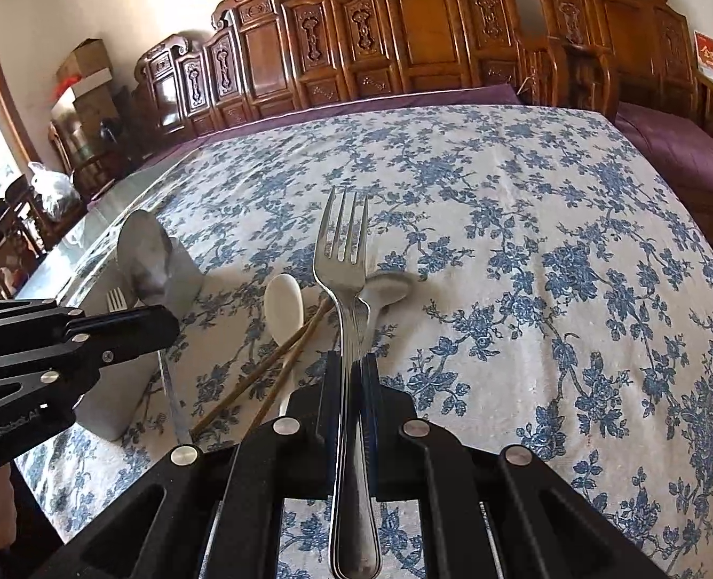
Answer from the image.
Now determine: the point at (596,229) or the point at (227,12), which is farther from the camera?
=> point at (227,12)
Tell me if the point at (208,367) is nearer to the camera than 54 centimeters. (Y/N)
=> Y.
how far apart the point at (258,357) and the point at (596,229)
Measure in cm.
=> 31.9
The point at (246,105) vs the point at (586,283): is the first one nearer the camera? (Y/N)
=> N.
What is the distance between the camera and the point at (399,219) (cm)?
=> 31.9
